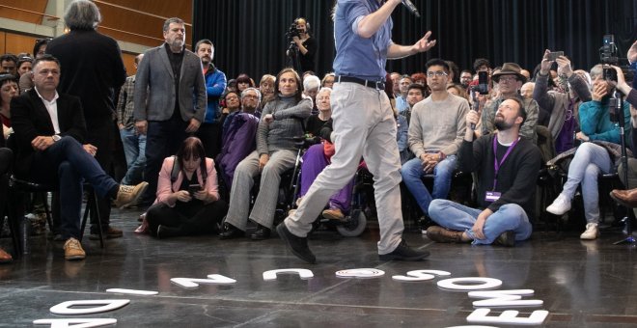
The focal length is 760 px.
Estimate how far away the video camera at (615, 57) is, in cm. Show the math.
Endpoints: (604, 35), (630, 83)
Physical size ≈ 32.6 cm
Size in pixels = √((630 − 604)² + (83 − 35)²) = 55 px
Depth = focal length × physical size / size in pixels = 760 × 32.6 / 55 = 450.5 cm
